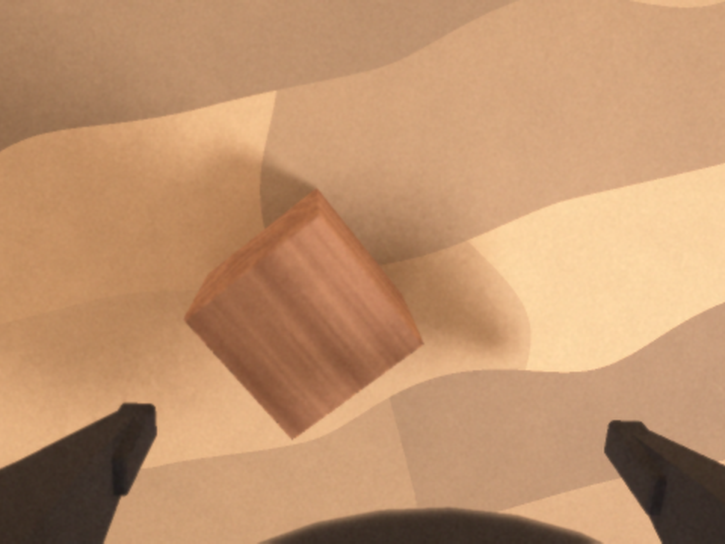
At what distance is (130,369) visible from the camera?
14.9cm

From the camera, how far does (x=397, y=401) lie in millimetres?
155

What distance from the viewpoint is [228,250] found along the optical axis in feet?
0.469

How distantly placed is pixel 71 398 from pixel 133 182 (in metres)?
0.052

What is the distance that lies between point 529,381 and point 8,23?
0.437 ft

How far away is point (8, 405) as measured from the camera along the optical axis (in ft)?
0.488

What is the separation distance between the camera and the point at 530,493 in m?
0.165

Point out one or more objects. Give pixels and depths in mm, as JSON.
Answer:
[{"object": "block", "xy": [304, 316], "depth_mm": 117}]

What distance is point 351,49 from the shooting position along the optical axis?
134 millimetres

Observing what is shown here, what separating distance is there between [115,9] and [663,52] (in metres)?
0.109

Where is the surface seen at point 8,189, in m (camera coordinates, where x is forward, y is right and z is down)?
(0.136, -0.073, -0.017)

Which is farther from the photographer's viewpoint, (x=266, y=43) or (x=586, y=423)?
(x=586, y=423)

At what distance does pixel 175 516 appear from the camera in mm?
159

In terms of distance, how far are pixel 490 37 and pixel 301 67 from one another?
0.038 metres

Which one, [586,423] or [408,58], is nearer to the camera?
[408,58]

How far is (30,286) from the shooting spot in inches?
5.58

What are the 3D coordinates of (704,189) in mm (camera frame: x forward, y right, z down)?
(147, 73, -18)
